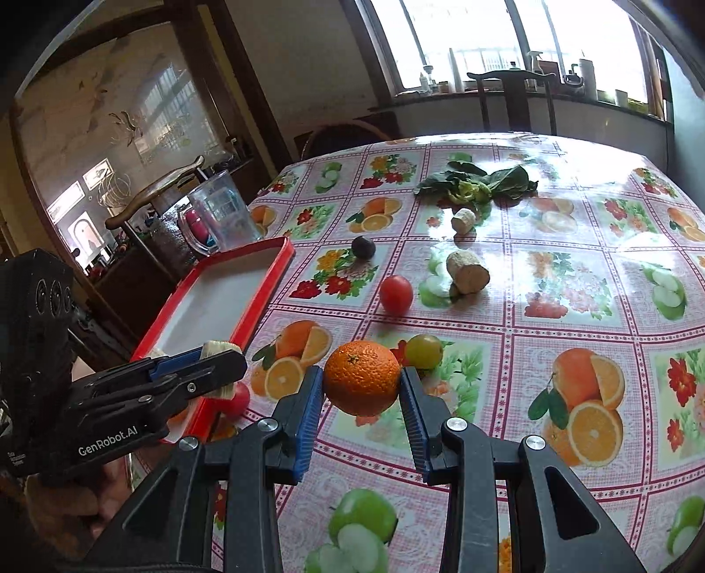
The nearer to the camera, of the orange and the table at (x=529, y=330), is the orange.
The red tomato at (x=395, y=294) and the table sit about 11.5 centimetres from each other.
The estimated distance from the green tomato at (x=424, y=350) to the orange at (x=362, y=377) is 8.6 centimetres.
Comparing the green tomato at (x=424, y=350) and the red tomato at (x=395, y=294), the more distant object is the red tomato.
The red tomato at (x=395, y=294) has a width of 2.9 centimetres.
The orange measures 3.5 centimetres across.
